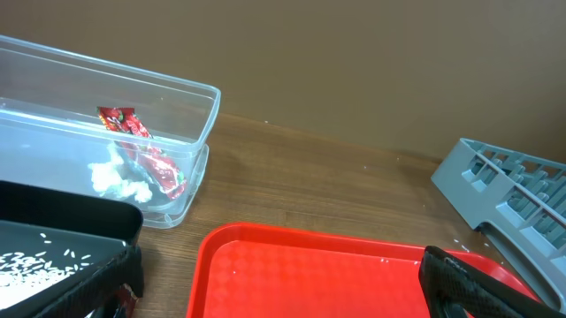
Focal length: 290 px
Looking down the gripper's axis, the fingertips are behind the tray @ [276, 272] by 5.6 inches.
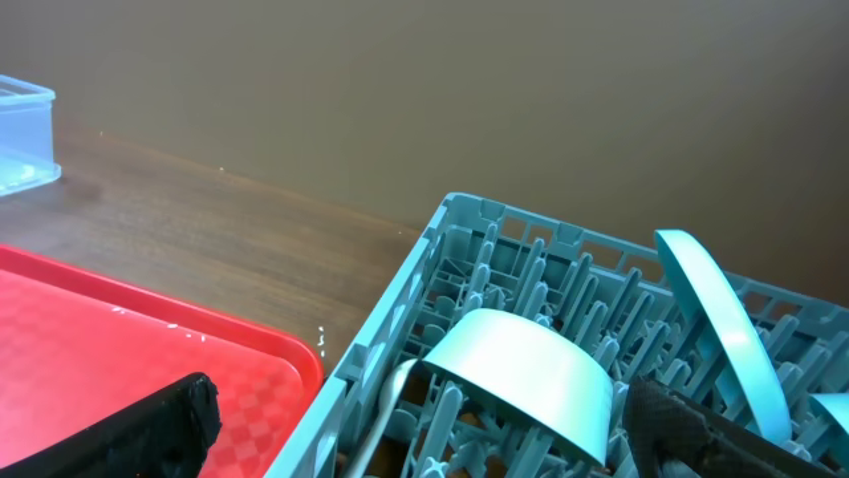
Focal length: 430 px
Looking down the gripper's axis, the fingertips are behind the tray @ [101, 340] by 7.2 inches.
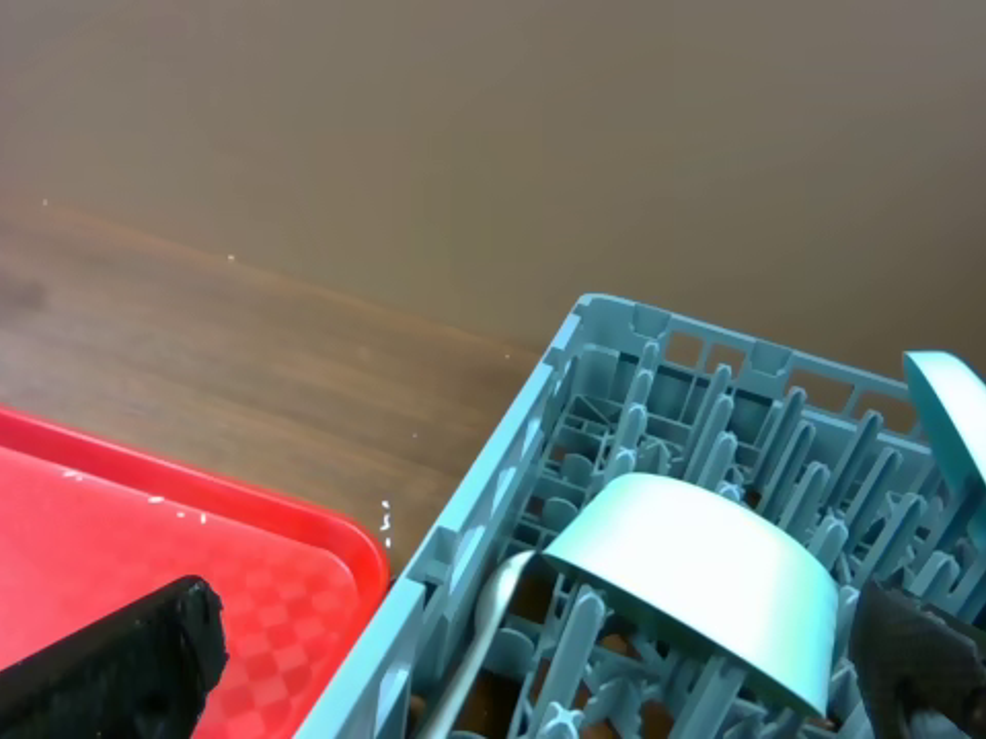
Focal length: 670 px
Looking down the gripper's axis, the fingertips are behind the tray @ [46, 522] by 7.3 inches.
